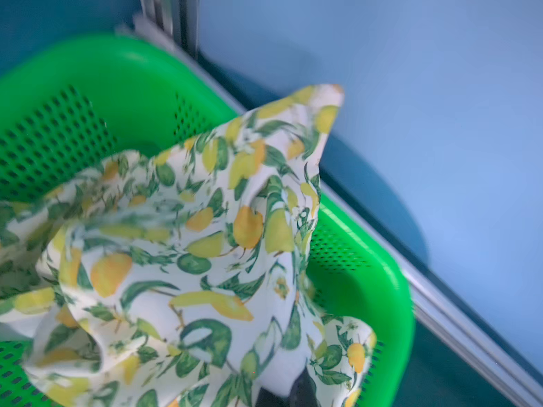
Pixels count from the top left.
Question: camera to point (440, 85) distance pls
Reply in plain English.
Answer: 14.1 centimeters.

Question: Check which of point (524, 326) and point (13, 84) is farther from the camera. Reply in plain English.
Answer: Point (524, 326).

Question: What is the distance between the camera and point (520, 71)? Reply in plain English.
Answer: 11.3 centimeters, roughly.

